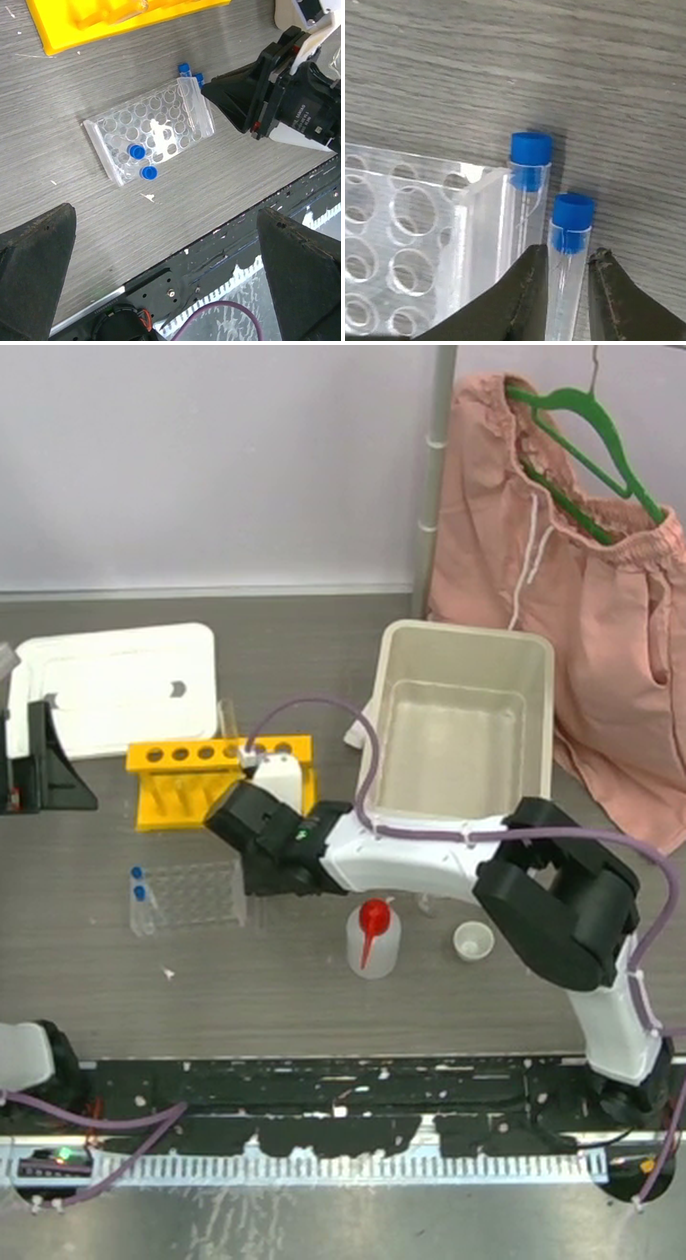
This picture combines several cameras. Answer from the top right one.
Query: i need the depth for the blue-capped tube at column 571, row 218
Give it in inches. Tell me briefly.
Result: Approximately 5.9 inches.
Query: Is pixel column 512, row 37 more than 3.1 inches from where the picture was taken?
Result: Yes
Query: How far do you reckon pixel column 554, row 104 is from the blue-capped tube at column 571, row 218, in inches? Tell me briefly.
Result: Looks like 1.4 inches.
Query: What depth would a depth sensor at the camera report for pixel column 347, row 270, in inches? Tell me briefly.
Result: Looks like 7.3 inches.
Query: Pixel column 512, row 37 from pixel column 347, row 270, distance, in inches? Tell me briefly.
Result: It comes to 4.1 inches.
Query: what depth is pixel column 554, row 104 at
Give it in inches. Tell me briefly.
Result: That's 6.1 inches.
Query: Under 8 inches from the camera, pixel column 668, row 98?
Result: Yes
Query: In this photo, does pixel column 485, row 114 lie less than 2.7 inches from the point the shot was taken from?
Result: No
